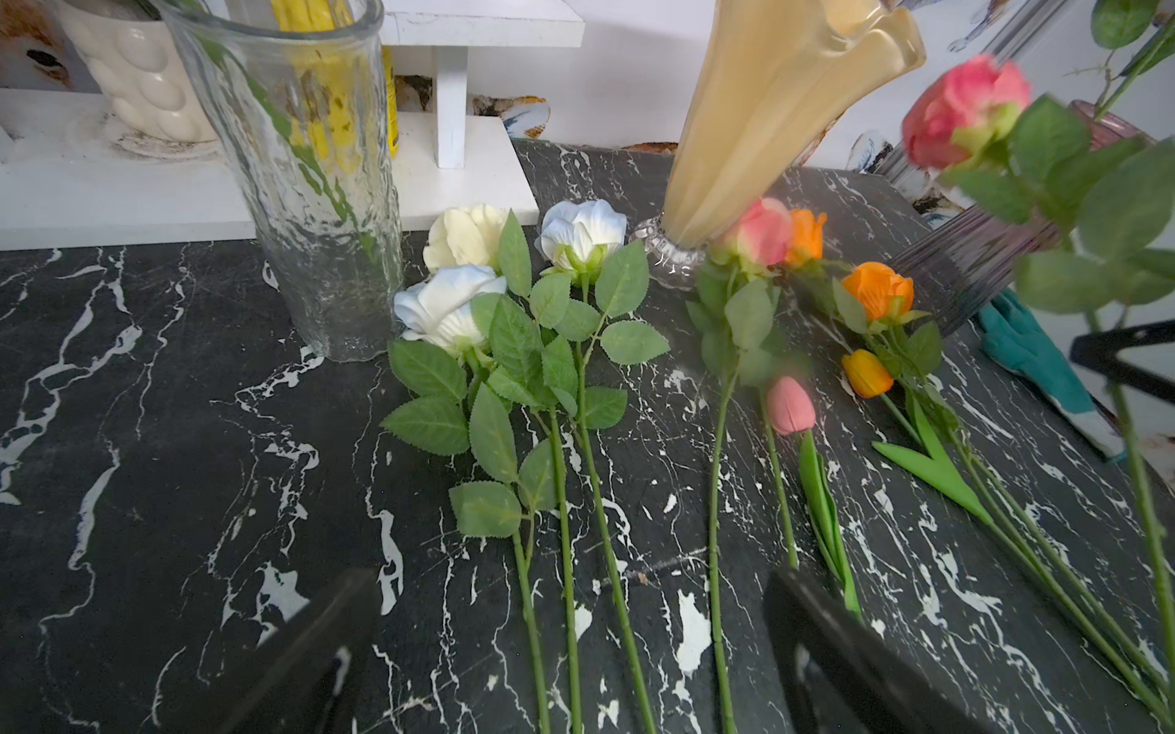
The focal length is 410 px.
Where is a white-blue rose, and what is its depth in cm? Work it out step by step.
Position in the image: (434, 312)
Endpoints: (433, 343), (459, 266)
Span in the image = √((459 - 433)² + (343 - 266)²) = 81 px
Physical span ≈ 5.2 cm
Distance from the camera = focal length · physical span / span in the image = 410 · 5.2 / 81 = 26.3 cm
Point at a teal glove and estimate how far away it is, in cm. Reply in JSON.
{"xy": [1018, 342], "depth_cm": 50.3}
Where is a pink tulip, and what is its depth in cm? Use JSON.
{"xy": [789, 404], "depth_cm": 33.2}
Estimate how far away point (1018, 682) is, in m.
0.296
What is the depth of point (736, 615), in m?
0.271
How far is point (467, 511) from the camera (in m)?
0.248
